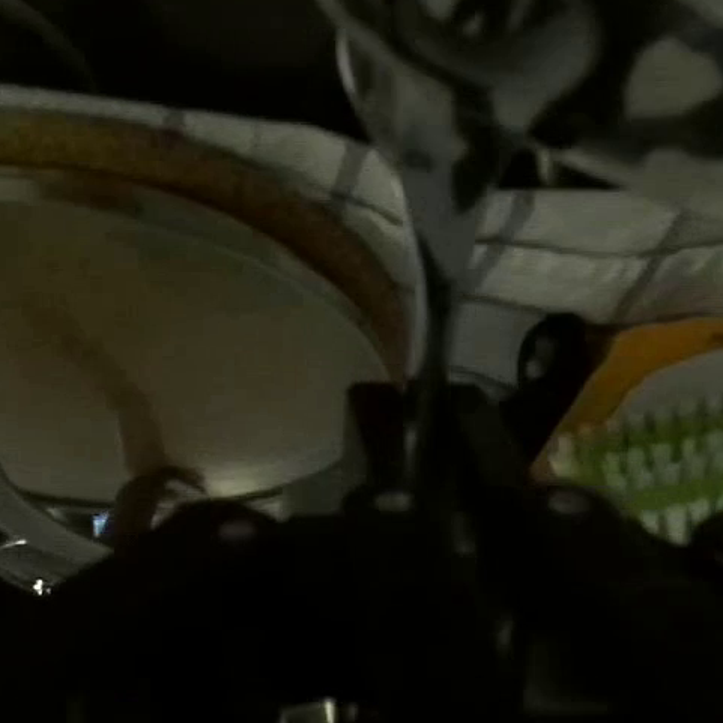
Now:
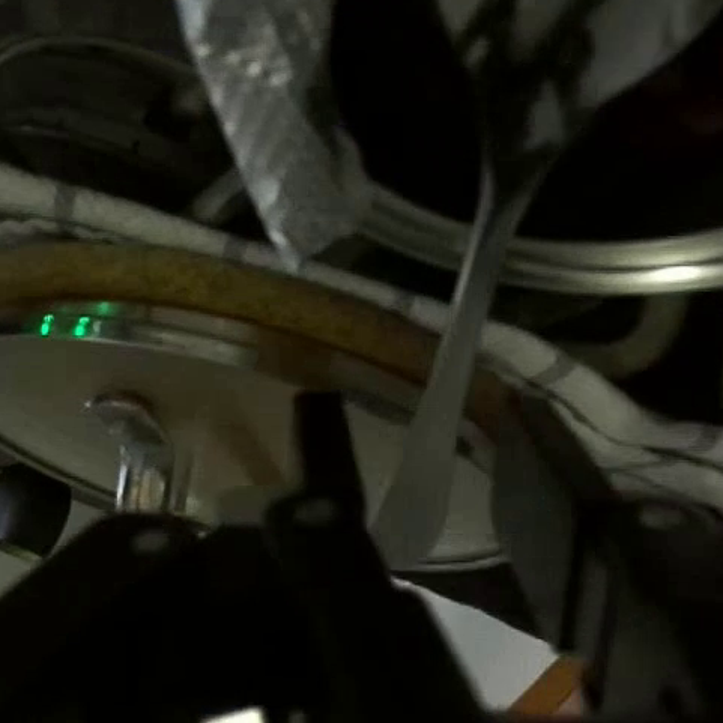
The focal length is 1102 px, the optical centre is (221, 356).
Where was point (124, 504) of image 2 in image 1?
out of view
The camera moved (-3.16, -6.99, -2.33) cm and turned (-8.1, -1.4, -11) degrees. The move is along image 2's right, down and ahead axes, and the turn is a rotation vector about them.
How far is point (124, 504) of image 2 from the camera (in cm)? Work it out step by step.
In image 1: out of view, so can't triangulate
Depth by eye ≈ 28.0 cm
